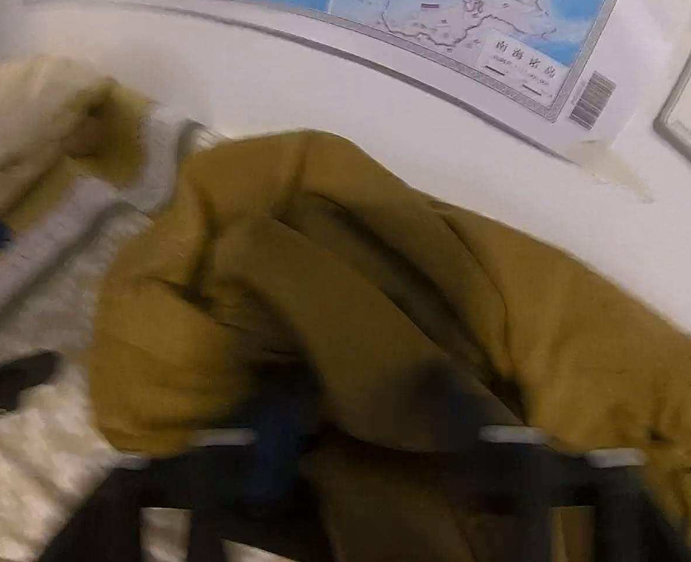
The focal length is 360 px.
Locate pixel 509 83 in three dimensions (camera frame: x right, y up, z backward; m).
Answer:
(0.060, 0.075, -0.111)

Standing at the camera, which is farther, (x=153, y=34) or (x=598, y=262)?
(x=153, y=34)

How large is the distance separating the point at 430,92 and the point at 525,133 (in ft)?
0.140

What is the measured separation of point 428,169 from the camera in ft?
0.514

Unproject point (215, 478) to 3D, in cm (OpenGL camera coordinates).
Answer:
(-2.7, -4.0, -6.3)

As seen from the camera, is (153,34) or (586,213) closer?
(586,213)

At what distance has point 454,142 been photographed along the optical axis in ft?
0.461

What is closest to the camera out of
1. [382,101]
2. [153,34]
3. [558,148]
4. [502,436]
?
[502,436]

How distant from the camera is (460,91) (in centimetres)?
12.5

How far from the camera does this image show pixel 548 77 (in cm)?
10.0

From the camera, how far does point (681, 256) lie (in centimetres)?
9.7

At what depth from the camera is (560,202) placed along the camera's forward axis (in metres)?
0.125

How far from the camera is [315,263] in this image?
0.388 ft

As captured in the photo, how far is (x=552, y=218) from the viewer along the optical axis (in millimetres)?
131

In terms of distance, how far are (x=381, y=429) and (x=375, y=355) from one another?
2.2 cm

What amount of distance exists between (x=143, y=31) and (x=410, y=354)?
32.0 centimetres

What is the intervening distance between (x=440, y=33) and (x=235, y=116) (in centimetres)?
14.8

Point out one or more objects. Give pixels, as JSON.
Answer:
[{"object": "jacket", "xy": [365, 281]}]
